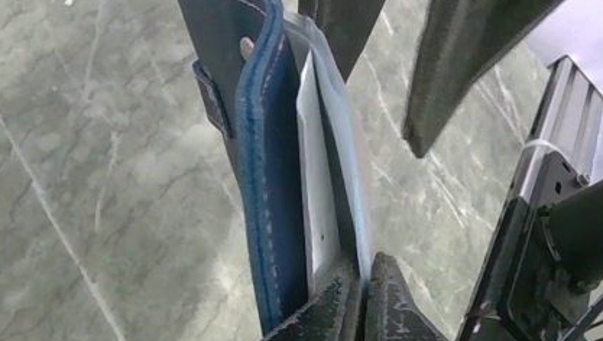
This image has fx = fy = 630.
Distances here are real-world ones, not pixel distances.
From the spot at pixel (315, 281) to the spot at pixel (20, 178) it is 0.167 meters.
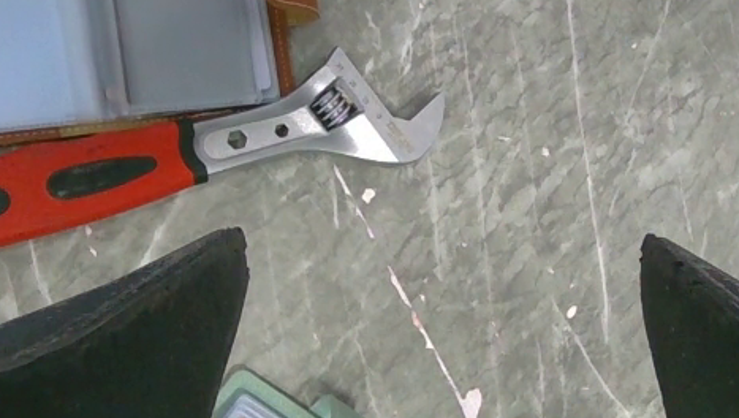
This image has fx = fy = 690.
From the spot at pixel (72, 162) to the spot at pixel (421, 252) it is 0.167 meters.
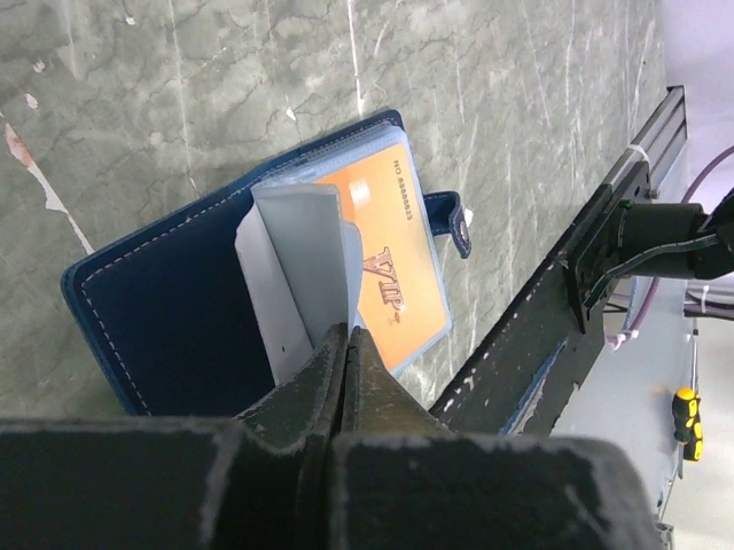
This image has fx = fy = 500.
From the spot at pixel (551, 177) to the spot at pixel (328, 195) it is 0.248 meters.
